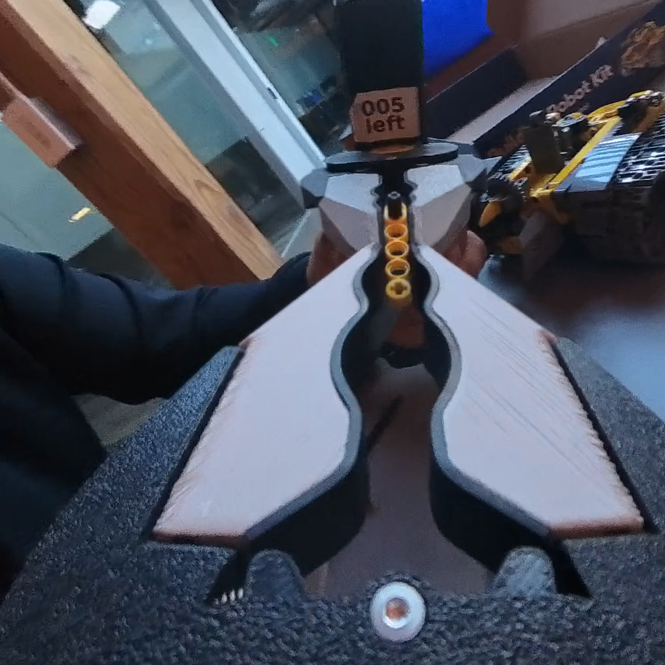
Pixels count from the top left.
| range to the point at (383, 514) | 26cm |
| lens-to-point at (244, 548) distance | 7cm |
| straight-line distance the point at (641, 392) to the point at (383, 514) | 14cm |
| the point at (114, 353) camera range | 45cm |
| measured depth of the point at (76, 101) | 98cm |
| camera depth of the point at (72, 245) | 289cm |
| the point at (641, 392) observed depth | 20cm |
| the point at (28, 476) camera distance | 39cm |
